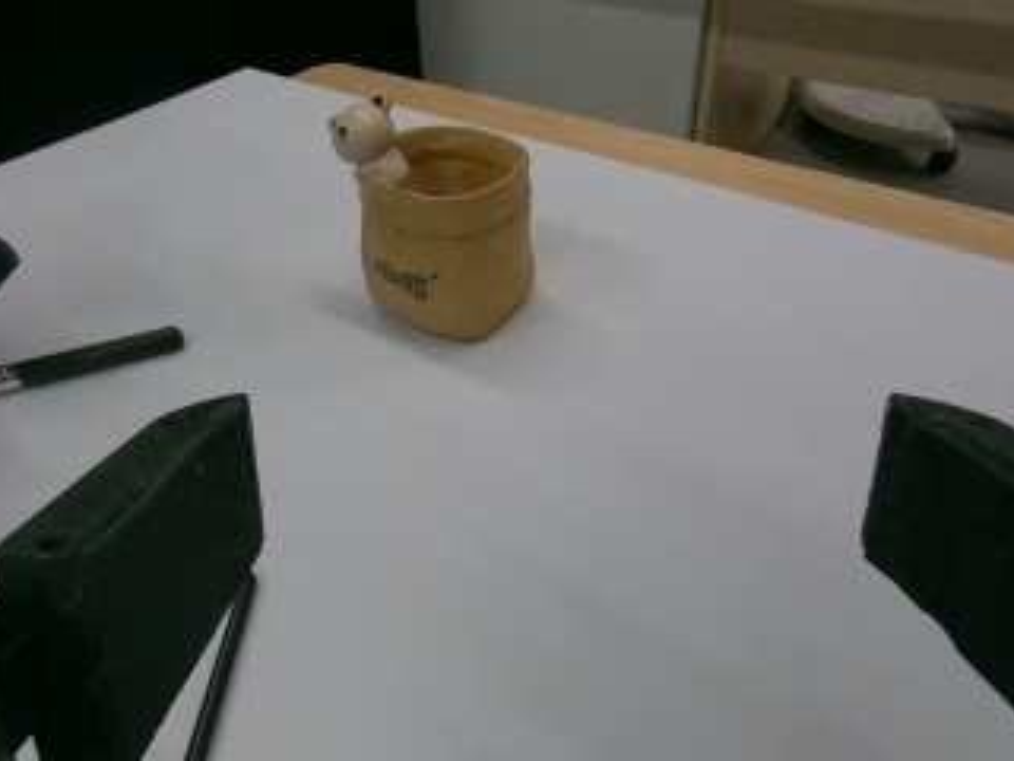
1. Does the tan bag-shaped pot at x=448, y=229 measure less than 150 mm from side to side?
Yes
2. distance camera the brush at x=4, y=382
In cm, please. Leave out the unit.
31.7
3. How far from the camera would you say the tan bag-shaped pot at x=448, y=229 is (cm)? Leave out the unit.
28.7
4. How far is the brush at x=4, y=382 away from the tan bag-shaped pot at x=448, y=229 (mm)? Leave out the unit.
220
